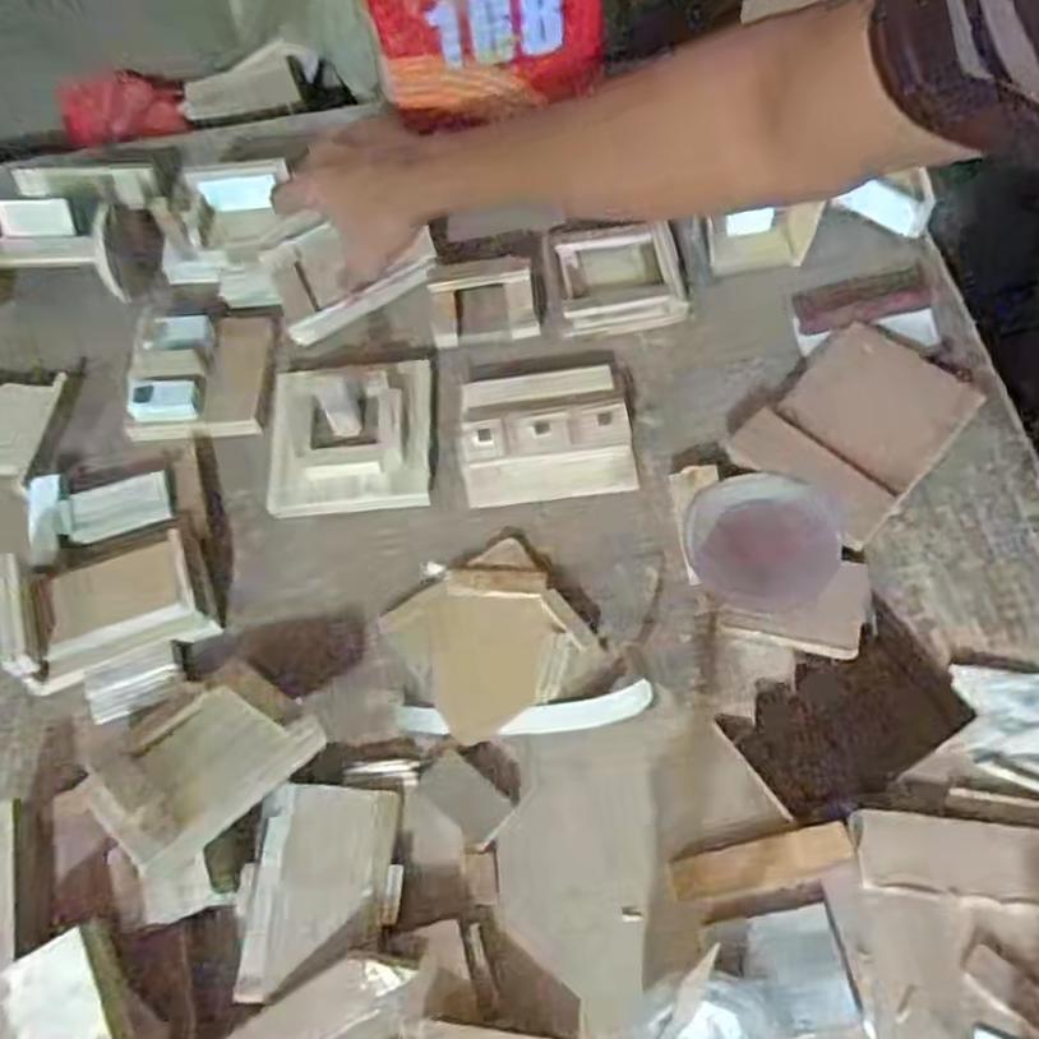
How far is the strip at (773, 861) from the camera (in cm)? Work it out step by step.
Endpoints: (674, 887), (852, 842)
Physical span ~ 10.2 cm
Span in pixels = sqrt((852 - 674)**2 + (887 - 842)**2) = 184 px
Focal length ~ 910 px
Depth = focal length * physical span / span in pixels = 910 * 10.2 / 184 = 50.4 cm
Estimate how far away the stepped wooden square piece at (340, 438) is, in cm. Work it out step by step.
Endpoints: (269, 437), (433, 437)
Physical span ~ 11.6 cm
Span in pixels = 433 - 269 = 164 px
Depth = focal length * physical span / span in pixels = 910 * 11.6 / 164 = 64.4 cm
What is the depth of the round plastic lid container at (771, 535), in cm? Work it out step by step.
Endpoints: (682, 541), (842, 541)
Physical span ~ 10.4 cm
Span in pixels = 842 - 682 = 160 px
Depth = focal length * physical span / span in pixels = 910 * 10.4 / 160 = 59.1 cm
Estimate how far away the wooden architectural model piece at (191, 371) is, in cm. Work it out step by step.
Endpoints: (127, 378), (271, 378)
Physical span ~ 10.9 cm
Span in pixels = 271 - 127 = 144 px
Depth = focal length * physical span / span in pixels = 910 * 10.9 / 144 = 68.9 cm
